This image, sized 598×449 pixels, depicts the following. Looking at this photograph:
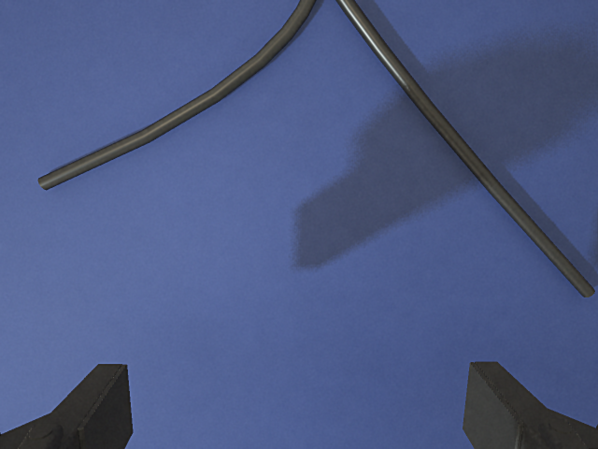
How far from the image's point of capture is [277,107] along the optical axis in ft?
0.524

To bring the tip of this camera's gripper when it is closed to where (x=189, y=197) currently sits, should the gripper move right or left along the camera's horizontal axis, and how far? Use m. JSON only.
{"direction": "left", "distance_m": 0.044}

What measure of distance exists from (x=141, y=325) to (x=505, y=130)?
0.168 m

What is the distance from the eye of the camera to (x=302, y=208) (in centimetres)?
16.8

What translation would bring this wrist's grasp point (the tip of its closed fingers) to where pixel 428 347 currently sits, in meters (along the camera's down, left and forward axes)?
(0.000, -0.056, 0.054)

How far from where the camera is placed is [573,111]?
0.164 m

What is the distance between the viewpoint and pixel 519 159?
0.167 m

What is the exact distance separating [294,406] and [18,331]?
122mm

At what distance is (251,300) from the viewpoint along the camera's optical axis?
0.575 feet

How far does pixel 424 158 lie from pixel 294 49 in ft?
0.215

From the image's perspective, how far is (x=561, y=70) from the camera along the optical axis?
0.528ft

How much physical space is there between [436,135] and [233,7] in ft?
0.297

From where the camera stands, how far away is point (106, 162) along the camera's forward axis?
0.158 metres

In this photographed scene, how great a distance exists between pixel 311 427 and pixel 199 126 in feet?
0.457

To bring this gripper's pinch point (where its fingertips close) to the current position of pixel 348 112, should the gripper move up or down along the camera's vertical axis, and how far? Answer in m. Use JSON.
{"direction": "up", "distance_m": 0.096}

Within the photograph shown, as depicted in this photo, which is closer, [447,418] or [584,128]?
[584,128]

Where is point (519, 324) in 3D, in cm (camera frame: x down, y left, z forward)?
(4.3, -9.6, 18.2)

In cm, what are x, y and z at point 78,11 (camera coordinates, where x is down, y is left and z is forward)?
(-7.7, 8.0, 15.1)

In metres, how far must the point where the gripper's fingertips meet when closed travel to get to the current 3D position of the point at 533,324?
0.115

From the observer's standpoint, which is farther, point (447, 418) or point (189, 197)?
point (447, 418)

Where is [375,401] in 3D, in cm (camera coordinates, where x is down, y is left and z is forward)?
(7.9, -3.4, 18.7)

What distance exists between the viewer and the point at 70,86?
156 millimetres

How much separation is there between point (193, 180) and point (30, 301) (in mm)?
85

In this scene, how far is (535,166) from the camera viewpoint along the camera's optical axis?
168 millimetres
